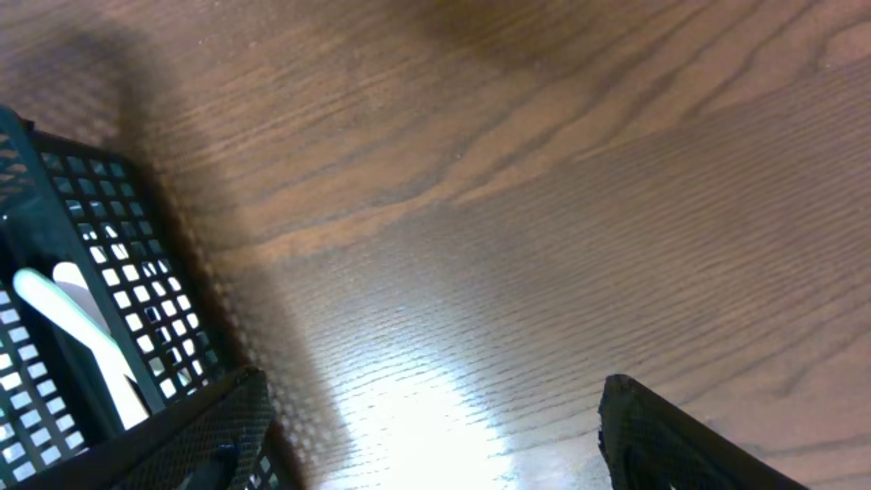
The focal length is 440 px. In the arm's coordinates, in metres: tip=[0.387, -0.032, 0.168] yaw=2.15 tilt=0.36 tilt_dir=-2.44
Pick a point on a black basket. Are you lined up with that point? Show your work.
Black basket: pixel (79, 218)
Going straight down, the gripper lands at: (446, 279)
Error right in the image ≈ -0.169 m
Error up in the image ≈ 0.038 m
Image right, in the arm's axes = (cos(yaw), sin(yaw)) = (cos(2.15), sin(2.15)) = (-0.547, 0.837)
Image up, in the arm's axes = (-sin(yaw), cos(yaw)) = (-0.837, -0.547)
Move = error right × image right + error up × image up = -0.169 × (-0.547, 0.837) + 0.038 × (-0.837, -0.547) = (0.061, -0.162) m
Target = tip + move = (0.387, -0.032) + (0.061, -0.162) = (0.448, -0.194) m
Distance to move = √(0.061² + (-0.162)²) = 0.173 m
Lined up (within 0.02 m)? 0.173 ≥ 0.02, so no
